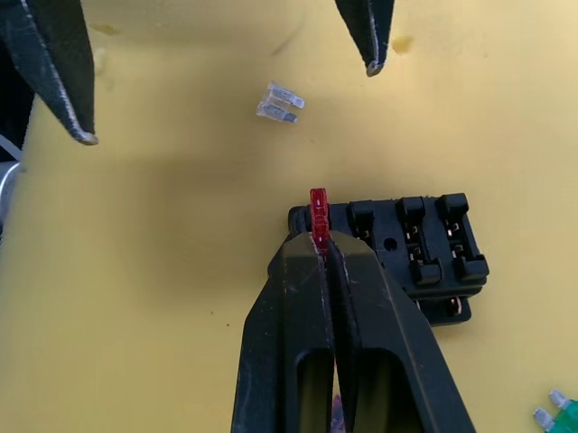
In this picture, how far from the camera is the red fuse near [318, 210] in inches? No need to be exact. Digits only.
4
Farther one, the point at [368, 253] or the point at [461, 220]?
point at [461, 220]
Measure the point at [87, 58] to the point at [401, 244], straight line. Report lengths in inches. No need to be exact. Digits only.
5
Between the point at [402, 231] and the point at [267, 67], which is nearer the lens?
point at [402, 231]
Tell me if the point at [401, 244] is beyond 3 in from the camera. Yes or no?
Yes.
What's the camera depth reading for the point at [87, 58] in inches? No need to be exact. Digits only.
4
